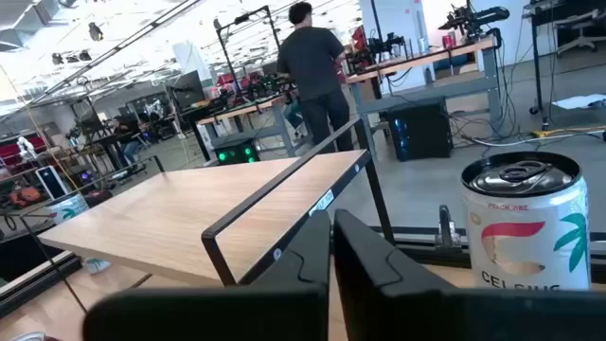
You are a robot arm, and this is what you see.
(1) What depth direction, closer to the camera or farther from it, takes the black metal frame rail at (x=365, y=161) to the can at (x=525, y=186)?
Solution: Closer.
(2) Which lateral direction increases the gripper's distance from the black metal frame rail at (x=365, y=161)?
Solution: Left.
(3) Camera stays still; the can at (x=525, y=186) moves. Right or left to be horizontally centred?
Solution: Left.
